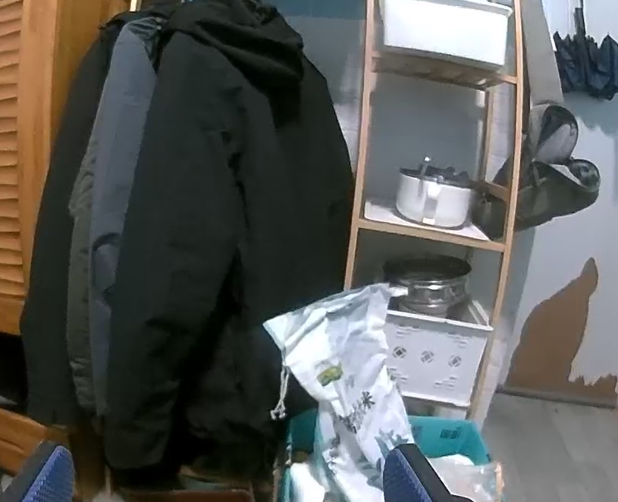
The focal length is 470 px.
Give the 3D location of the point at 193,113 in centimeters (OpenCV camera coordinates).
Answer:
(-15.7, -20.1, 63.9)

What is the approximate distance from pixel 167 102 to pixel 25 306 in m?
0.42

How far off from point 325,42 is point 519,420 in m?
1.39

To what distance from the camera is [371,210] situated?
930 millimetres

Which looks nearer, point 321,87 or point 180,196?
point 180,196

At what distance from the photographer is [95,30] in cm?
74.7

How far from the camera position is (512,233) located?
806 mm

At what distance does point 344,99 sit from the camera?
1.09 m

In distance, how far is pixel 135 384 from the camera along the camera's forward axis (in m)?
0.62

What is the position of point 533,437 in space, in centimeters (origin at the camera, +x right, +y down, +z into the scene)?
(80.9, 60.3, 140.7)

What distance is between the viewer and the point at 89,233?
2.062 feet

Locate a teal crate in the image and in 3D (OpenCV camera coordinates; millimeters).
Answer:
(446, 443), at (267, 345, 796)

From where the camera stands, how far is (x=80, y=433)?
0.85 m

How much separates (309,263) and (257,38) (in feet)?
1.24

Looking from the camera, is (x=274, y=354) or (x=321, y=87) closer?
(x=274, y=354)

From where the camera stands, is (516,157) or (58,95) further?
(516,157)

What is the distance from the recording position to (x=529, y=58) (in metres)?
0.81

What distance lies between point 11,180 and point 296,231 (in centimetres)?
50.8
